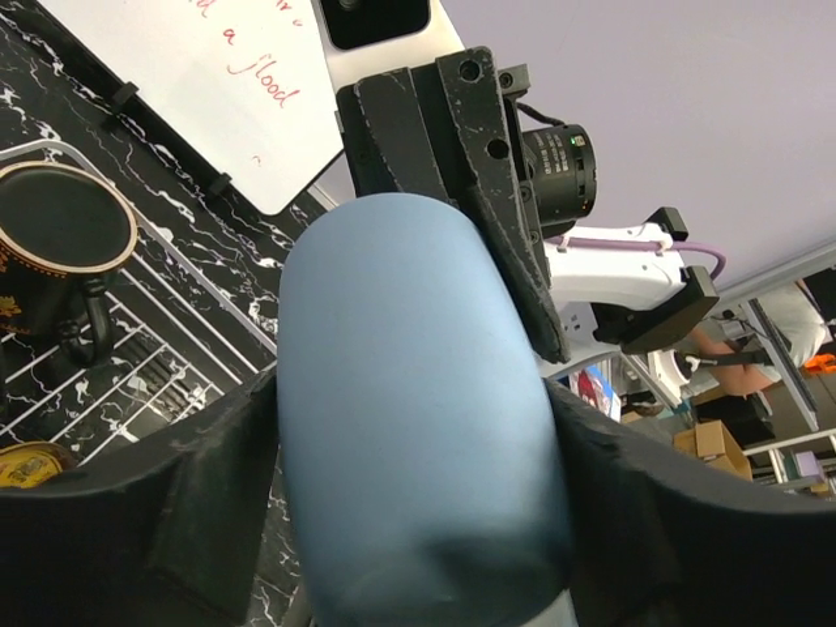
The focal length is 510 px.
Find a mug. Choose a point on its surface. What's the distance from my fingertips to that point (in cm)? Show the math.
Where the fingertips would meet: at (413, 384), depth ≈ 14.9 cm
Mug: at (68, 227), depth ≈ 39.1 cm
Ahead = object depth - fingertip depth = 39.1 - 14.9 = 24.2 cm
Right of the fingertips ≈ -27.1 cm
Down from the fingertips ≈ -8.9 cm
Distance = sqrt(ahead^2 + right^2 + down^2) = sqrt(24.2^2 + (-27.1)^2 + (-8.9)^2) = 37.4 cm
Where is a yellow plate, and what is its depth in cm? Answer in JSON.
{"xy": [33, 463], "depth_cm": 34.1}
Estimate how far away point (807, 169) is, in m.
0.70
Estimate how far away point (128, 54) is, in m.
0.62
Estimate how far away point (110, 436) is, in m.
0.47
